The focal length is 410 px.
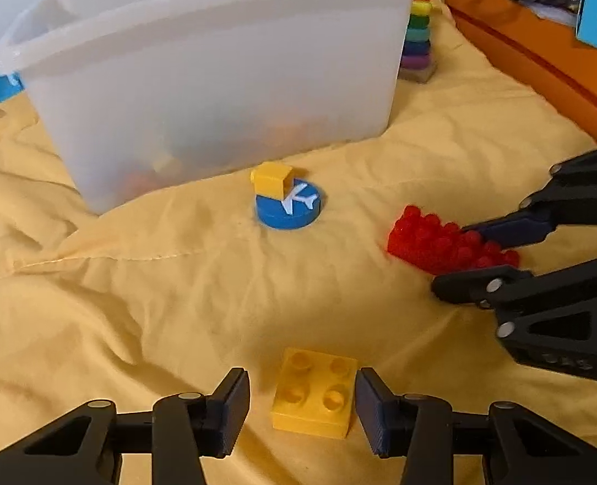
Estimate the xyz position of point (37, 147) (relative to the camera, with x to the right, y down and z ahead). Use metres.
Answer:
(-0.227, -0.089, 0.302)

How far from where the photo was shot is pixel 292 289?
0.655 feet

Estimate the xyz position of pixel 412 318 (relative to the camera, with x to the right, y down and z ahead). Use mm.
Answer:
(54, 35, 186)

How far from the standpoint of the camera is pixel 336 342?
17.9 centimetres

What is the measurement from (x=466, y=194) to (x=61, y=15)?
332 mm

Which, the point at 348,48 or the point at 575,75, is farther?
the point at 575,75

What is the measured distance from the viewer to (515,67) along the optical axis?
37.8 cm

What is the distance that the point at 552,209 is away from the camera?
164mm

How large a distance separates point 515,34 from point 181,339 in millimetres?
438

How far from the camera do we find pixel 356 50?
0.772 feet

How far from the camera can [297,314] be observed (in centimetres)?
19.0

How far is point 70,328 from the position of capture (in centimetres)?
18.1

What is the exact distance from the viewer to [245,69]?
0.218m

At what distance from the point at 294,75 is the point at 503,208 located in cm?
15.1

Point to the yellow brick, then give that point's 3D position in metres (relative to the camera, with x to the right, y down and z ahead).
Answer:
(314, 393), at (0.006, 0.055, 0.145)

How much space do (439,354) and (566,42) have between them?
0.336m

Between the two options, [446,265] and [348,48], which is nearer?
[446,265]

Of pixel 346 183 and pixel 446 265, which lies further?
pixel 346 183
